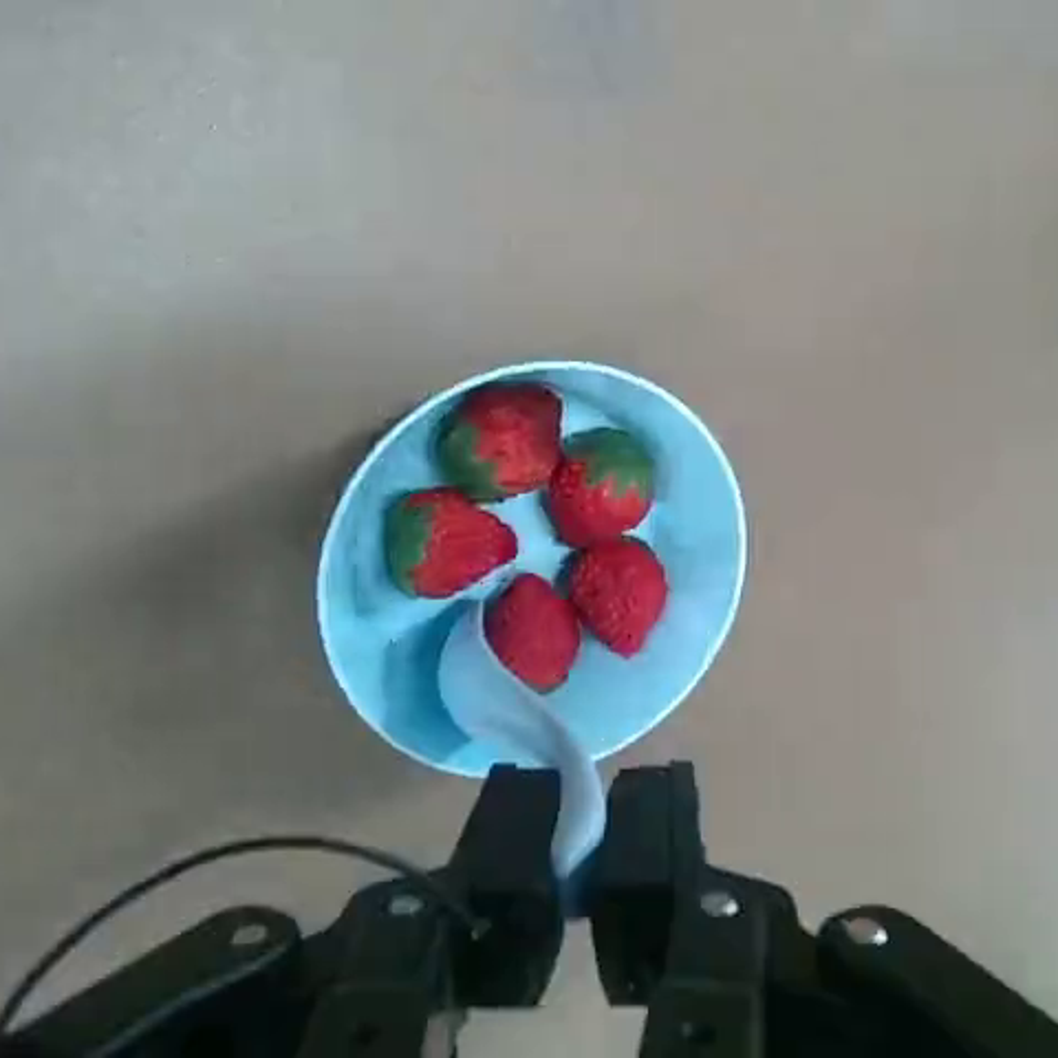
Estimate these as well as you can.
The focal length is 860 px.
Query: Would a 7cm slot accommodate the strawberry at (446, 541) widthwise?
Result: Yes.
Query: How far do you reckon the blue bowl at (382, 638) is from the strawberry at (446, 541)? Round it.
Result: 3cm.
